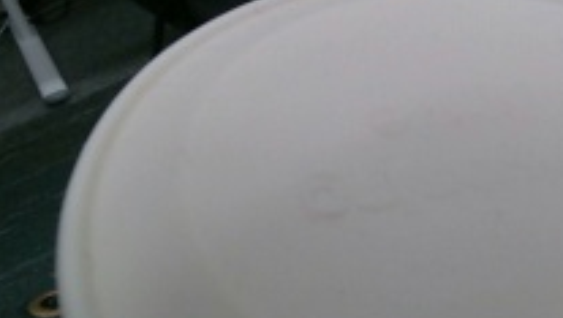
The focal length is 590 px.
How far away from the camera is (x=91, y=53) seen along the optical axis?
1897 mm

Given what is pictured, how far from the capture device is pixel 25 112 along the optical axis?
1.716m

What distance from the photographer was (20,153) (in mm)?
266

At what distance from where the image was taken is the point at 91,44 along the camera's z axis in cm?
193.1

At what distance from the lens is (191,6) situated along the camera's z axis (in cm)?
117.5

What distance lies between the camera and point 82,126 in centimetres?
27.3

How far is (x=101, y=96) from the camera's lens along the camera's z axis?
11.32 inches

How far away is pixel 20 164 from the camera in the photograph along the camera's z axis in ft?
0.857
